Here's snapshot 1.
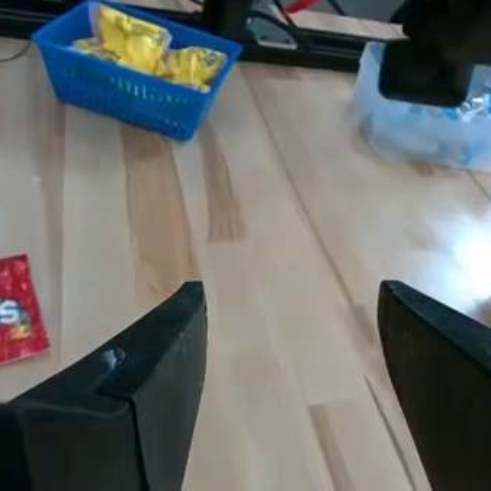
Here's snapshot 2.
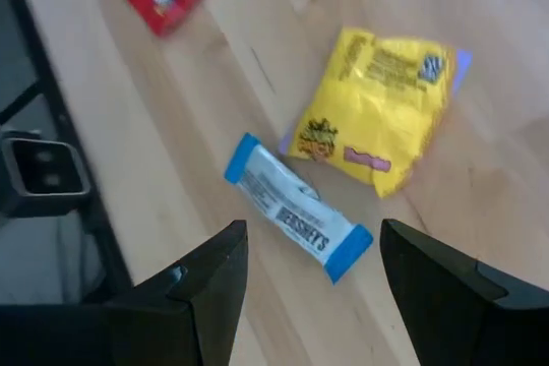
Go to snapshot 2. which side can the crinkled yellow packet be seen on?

Right.

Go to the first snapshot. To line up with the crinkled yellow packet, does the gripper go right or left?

Left.

